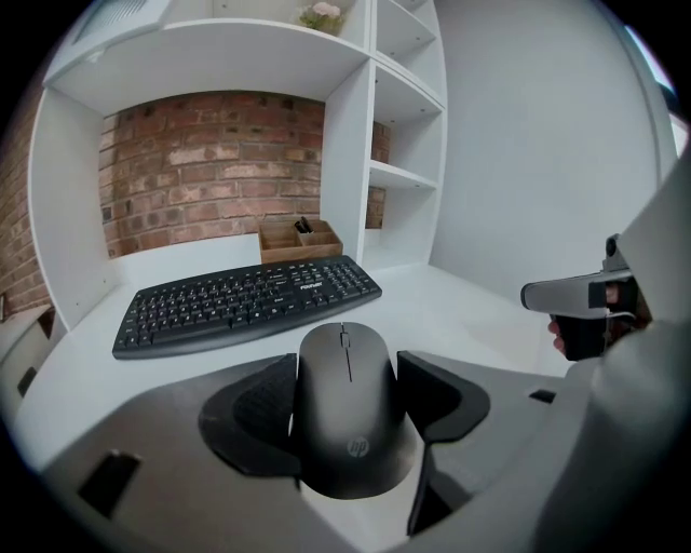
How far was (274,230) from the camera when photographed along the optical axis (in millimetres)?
405

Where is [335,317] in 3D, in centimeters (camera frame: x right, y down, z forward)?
(-1.9, 6.7, 25.1)

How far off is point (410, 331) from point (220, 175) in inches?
24.92

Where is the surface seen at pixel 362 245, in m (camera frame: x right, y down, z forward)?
(0.033, -0.064, 0.353)

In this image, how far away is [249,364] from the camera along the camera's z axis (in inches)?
2.56

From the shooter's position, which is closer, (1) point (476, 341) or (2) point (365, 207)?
(1) point (476, 341)

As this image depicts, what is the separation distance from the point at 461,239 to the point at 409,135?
50.0 centimetres

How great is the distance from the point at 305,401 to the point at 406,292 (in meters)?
0.304

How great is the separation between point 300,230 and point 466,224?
70.7 cm

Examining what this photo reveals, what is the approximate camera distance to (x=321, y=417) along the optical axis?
0.062 m

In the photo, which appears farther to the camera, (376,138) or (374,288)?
(376,138)

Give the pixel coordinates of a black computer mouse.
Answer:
(349, 432)

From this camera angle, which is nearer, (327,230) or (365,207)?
(365,207)

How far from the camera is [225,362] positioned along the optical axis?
0.154m

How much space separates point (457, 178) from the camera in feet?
2.003

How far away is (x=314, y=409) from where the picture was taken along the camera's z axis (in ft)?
0.216

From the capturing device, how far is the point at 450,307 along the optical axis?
294 mm

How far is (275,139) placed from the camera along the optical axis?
0.411 m
